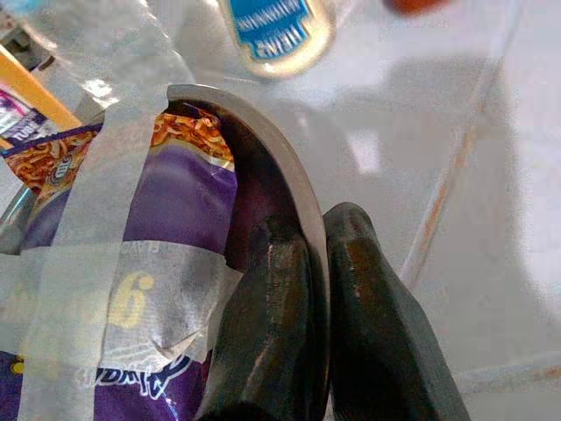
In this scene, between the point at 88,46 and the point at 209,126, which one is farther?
the point at 88,46

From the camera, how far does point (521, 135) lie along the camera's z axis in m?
0.131

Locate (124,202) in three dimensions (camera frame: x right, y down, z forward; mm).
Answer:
(-47, -1, 107)

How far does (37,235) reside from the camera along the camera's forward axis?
0.122 m

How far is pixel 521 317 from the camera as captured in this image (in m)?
0.102

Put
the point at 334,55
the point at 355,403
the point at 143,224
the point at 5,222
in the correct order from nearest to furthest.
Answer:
the point at 355,403 → the point at 143,224 → the point at 5,222 → the point at 334,55

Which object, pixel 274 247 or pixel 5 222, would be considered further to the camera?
pixel 5 222

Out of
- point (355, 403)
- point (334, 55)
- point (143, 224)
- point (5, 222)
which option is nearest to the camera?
point (355, 403)

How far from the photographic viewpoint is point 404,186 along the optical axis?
142 mm

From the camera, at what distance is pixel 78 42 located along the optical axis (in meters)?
0.176

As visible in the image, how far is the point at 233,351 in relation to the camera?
5.8 cm

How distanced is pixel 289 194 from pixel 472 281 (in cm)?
6.7

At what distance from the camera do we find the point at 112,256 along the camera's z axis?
101 millimetres

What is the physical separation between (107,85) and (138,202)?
12.3cm

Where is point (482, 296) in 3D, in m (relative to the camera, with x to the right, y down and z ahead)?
(0.062, 0.028, 0.109)

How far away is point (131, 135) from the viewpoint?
122 millimetres

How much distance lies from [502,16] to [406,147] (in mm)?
79

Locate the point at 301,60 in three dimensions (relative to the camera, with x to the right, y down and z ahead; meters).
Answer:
(0.011, -0.082, 0.198)

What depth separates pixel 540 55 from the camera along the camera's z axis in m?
0.144

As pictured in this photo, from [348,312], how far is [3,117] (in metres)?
0.251

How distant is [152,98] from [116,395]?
9.6cm

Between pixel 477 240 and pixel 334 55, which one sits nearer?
pixel 477 240

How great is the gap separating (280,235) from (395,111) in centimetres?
10.7
